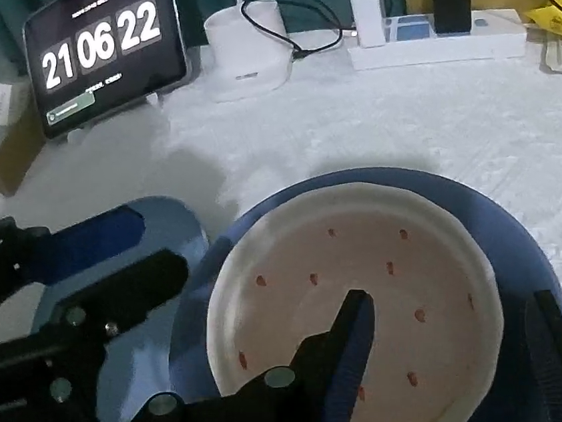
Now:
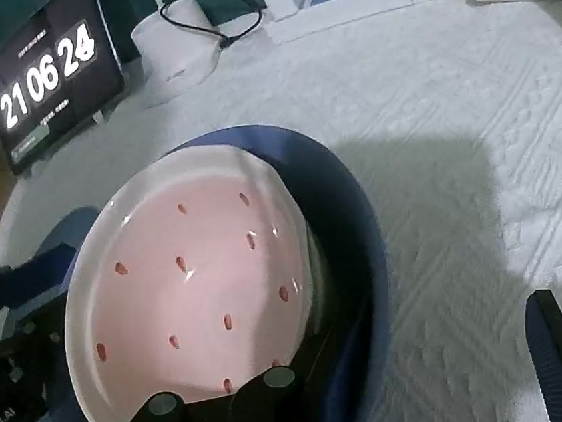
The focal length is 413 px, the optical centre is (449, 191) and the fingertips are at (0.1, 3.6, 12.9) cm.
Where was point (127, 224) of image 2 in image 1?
[277, 242]
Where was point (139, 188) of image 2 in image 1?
[296, 212]
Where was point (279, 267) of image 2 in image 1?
[423, 294]
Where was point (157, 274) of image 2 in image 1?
[293, 288]
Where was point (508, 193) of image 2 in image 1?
out of view
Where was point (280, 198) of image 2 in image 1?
[454, 241]
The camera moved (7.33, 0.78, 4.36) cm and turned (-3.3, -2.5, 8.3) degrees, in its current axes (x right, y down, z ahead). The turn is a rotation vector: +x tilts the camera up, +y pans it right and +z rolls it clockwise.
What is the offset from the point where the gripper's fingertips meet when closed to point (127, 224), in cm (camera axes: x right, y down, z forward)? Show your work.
Same point in image 1: (277, 242)
Lens distortion: too large to triangulate
Depth by eye ≈ 13.8 cm
Right of the camera ≈ -14.0 cm
Down from the camera ≈ 1.4 cm
From the fingertips = (right, down, depth) - fingertips = (-14.0, 1.4, 13.8) - (0.1, 3.6, 12.9) = (-14.1, -2.2, 0.9) cm
Would the fingertips close on that exact spot? no
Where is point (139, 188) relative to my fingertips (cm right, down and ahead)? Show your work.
Same point in image 1: (296, 212)
Lens distortion: too large to triangulate
Depth by eye ≈ 14.0 cm
Right of the camera ≈ -13.3 cm
Down from the camera ≈ -0.1 cm
From the fingertips = (right, down, depth) - fingertips = (-13.3, -0.1, 14.0) - (0.1, 3.6, 12.9) = (-13.4, -3.7, 1.1) cm
Would the fingertips close on that exact spot? no
